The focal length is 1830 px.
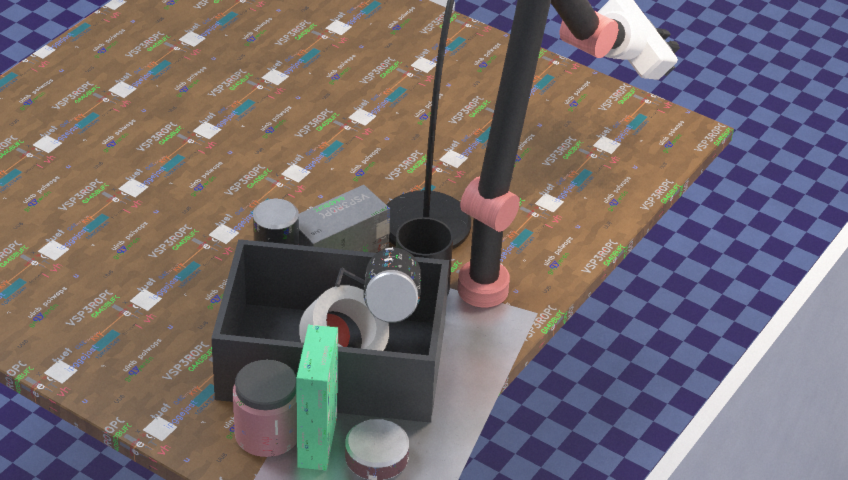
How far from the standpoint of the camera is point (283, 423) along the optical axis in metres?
2.406

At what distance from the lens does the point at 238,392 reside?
2.390 m

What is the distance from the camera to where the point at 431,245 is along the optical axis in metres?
2.697

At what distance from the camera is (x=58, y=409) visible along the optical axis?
251.2 centimetres

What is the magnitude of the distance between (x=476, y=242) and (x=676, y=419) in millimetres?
1144

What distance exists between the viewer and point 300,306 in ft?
8.697

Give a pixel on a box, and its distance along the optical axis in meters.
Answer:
(347,223), 2.688 meters

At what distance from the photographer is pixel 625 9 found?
2713mm

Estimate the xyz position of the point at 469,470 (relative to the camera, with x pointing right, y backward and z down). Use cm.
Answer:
(8.7, -350.1, 44.1)

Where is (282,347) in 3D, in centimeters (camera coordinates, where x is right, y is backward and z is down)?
(-18.8, -243.8, 14.3)

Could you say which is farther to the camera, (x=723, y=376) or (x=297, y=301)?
(x=723, y=376)

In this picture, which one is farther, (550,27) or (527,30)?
(550,27)

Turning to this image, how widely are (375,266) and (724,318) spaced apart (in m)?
1.534

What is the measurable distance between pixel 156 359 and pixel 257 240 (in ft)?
0.742

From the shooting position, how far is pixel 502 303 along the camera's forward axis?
2.686 m

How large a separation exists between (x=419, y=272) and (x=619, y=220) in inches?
17.53

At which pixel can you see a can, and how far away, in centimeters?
(377,449), 241.8 centimeters

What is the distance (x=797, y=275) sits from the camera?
3949mm

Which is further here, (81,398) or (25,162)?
(25,162)
